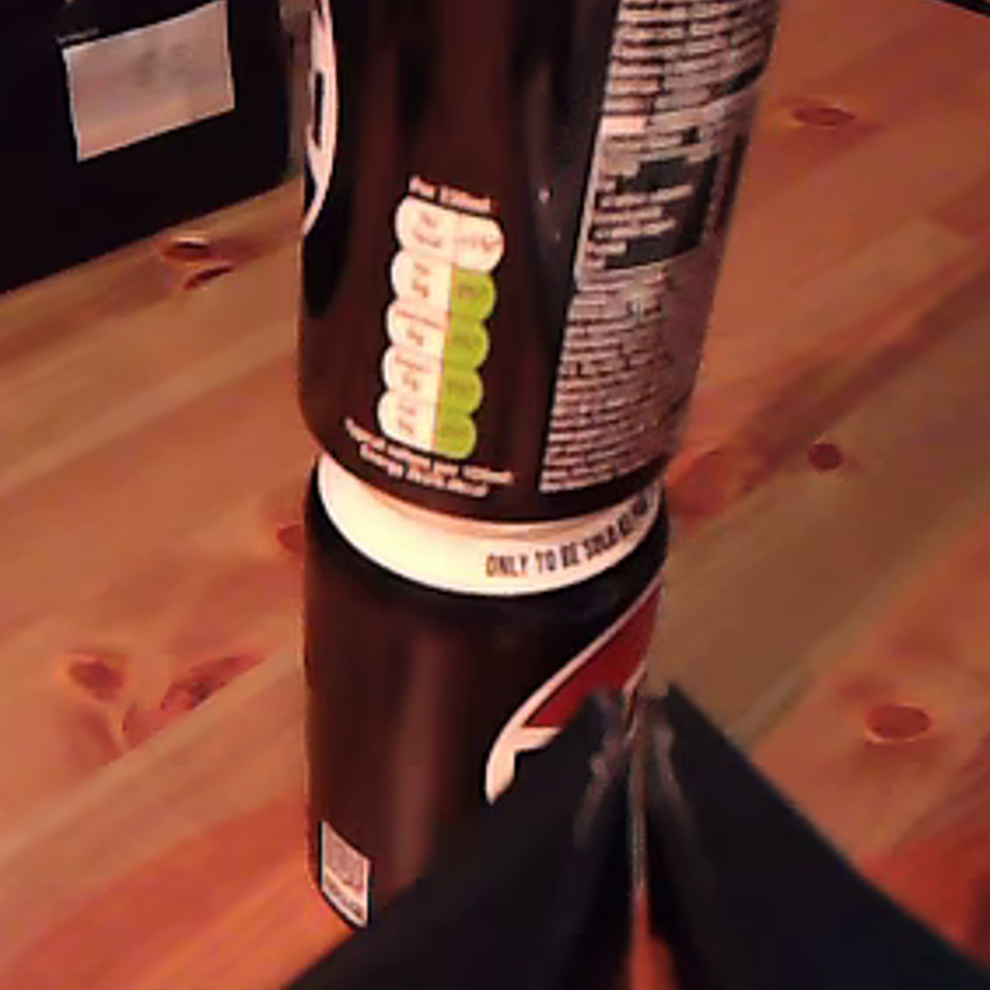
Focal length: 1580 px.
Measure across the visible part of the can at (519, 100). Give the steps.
Real size ≈ 6.0 cm
Edge pixels: (313, 57), (744, 149)
Size in the image = √((744 - 313)² + (149 - 57)²) = 441 px
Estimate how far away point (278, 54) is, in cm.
53.4
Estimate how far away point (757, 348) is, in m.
0.507
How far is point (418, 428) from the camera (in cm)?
23.1
